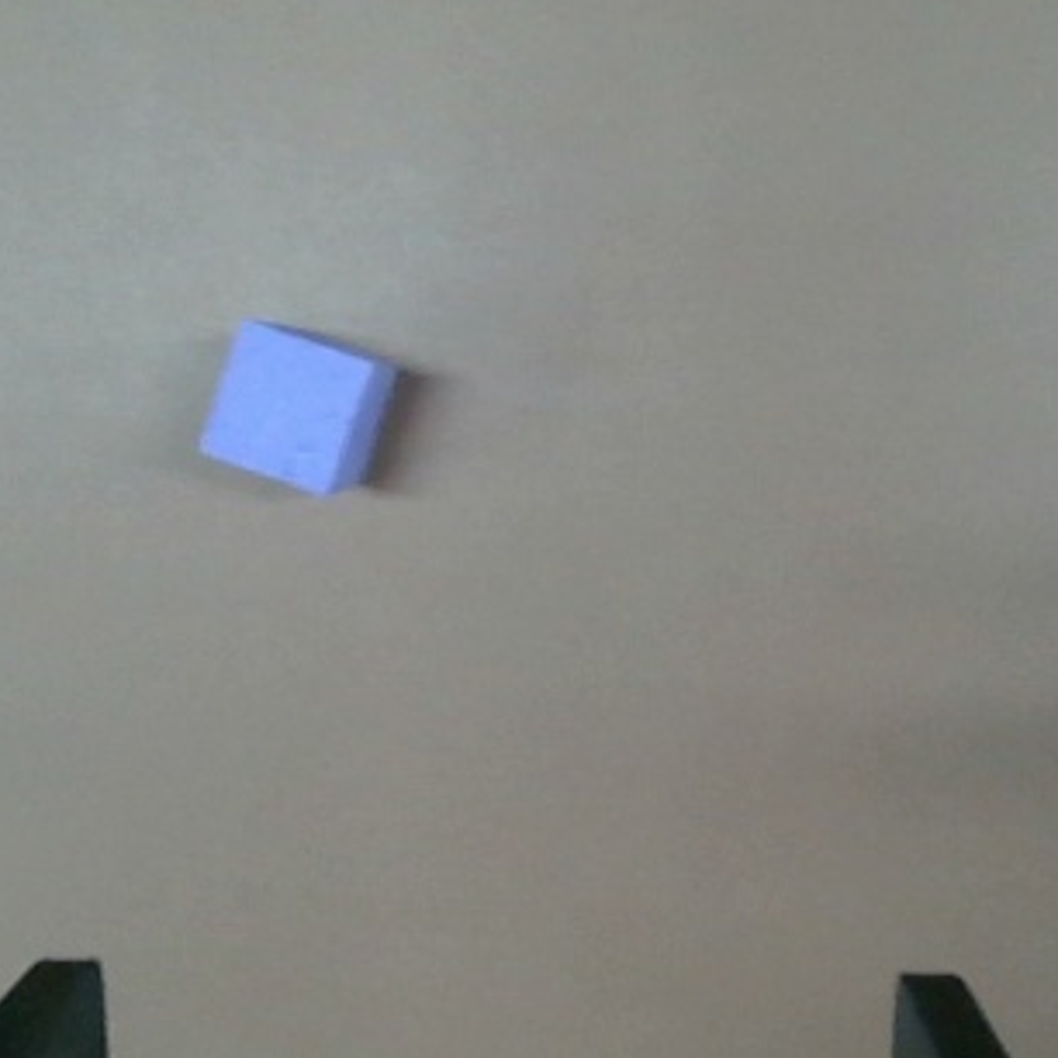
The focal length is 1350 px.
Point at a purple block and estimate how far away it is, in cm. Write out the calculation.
Position in the image: (302, 402)
Endpoints: (220, 383), (374, 435)
Apparent size = sqrt((374 - 220)^2 + (435 - 383)^2) = 163 px
True size ≈ 6.9 cm
Depth = focal length * true size / apparent size = 1350 * 6.9 / 163 = 57.1 cm
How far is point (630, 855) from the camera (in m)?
0.64
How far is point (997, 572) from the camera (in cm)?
61.3
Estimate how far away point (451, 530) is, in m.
0.63
